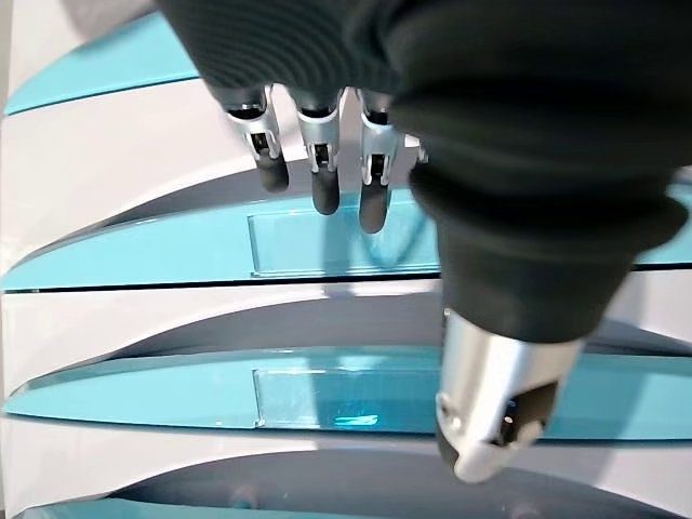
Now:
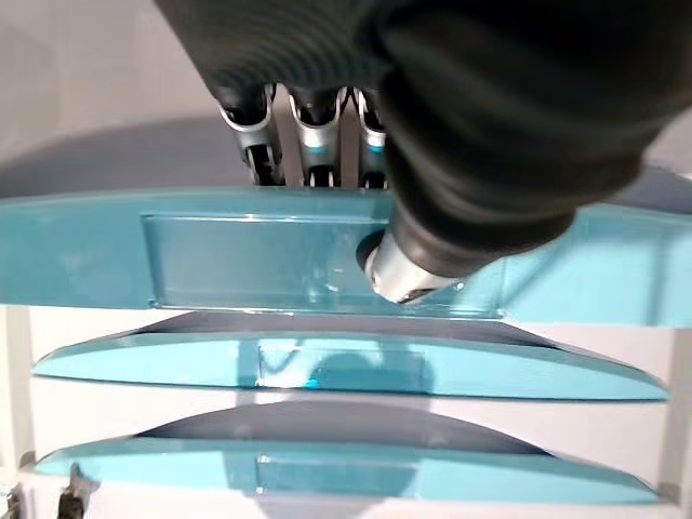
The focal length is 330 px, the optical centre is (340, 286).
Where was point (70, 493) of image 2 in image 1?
out of view
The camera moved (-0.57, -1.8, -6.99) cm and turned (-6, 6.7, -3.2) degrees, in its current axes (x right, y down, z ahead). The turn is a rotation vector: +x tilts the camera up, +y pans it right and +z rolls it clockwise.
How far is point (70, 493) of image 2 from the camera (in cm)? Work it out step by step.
Match in image 1: out of view, so can't triangulate
Estimated depth ≈ 22.0 cm
